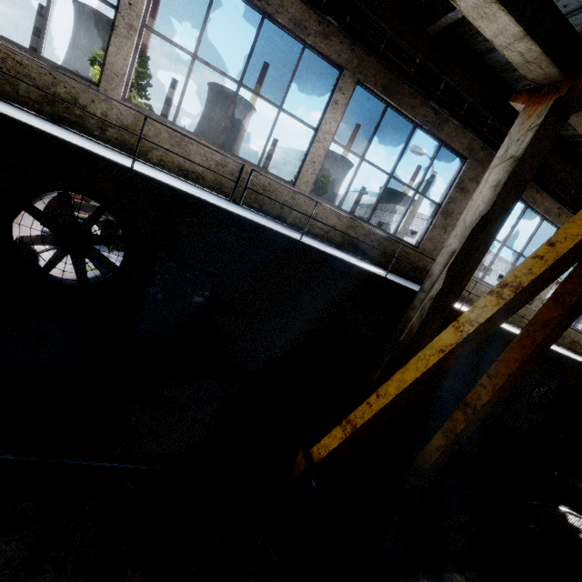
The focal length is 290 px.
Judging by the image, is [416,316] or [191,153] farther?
[191,153]

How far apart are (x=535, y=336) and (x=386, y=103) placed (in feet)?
18.9

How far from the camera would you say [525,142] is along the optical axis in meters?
4.57

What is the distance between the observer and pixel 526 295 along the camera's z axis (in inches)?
150

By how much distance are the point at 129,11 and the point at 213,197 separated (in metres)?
3.43

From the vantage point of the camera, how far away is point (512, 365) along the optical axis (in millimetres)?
4707

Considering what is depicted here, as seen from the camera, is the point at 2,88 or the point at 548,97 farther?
the point at 2,88

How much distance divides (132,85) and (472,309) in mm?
23125

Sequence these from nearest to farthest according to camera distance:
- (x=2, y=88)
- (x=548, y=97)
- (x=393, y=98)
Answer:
(x=548, y=97), (x=2, y=88), (x=393, y=98)

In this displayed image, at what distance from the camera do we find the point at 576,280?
407 centimetres

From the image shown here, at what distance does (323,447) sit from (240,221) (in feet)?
13.5

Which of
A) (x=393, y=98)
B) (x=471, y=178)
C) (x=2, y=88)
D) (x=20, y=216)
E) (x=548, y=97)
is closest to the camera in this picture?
(x=548, y=97)

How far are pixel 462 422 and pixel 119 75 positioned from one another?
29.4 feet

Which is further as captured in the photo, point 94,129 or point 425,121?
point 425,121

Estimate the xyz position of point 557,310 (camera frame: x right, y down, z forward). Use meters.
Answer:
(3.88, 0.28, 4.23)

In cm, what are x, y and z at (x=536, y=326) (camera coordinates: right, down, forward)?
(376, 54, 446)

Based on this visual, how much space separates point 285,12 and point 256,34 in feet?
2.18

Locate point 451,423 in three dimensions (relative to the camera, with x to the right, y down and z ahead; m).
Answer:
(3.08, 2.54, 5.59)

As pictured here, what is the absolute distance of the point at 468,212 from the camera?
16.7 ft

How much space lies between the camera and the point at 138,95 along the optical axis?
19094 mm

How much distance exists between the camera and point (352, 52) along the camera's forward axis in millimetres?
6148

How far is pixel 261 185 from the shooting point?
6625mm

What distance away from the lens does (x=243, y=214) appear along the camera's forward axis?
186 inches
